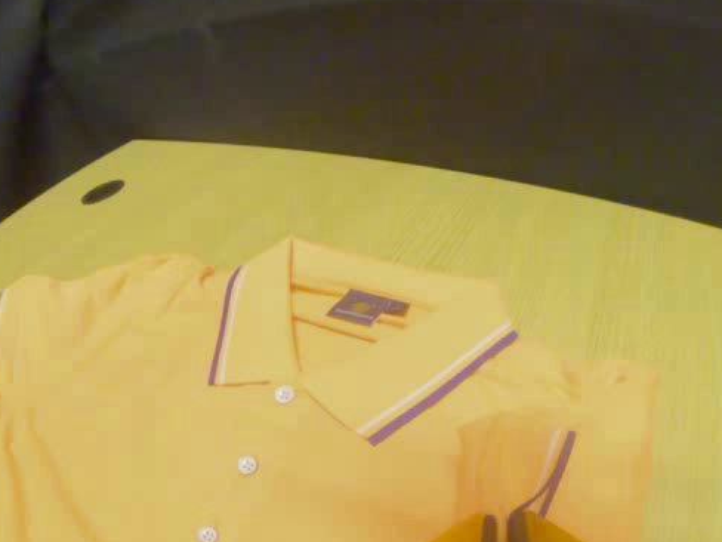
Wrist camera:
(1) Which is nearer in depth, the orange polo shirt at column 190, row 479 or the point at column 185, row 98?
Solution: The orange polo shirt at column 190, row 479.
(2) Which is nearer in depth, the point at column 602, row 67 or the point at column 191, row 203?
Solution: The point at column 602, row 67.
(3) Which is nearer in depth, the point at column 301, row 283 or the point at column 259, row 538?
Solution: The point at column 259, row 538.
(4) Which is nearer in depth, the point at column 144, row 428 or the point at column 681, row 105?
Solution: The point at column 144, row 428.
(5) What's the distance between the orange polo shirt at column 190, row 479 and the point at column 185, row 98 (centimeters)? No need to be exact. Don't use digits.
Solution: Fifty centimetres.
